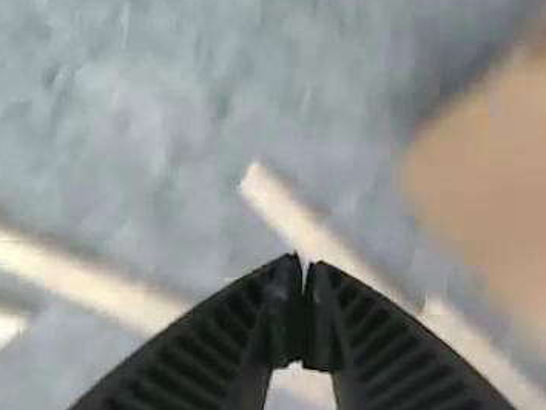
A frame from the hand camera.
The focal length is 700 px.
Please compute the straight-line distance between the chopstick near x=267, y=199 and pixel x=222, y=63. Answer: Around 36 millimeters.
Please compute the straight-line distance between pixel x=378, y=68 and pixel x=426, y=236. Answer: Around 45 millimeters.
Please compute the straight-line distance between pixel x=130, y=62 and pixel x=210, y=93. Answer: Around 21 millimeters.
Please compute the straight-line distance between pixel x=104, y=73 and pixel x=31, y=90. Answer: Around 18 millimeters.
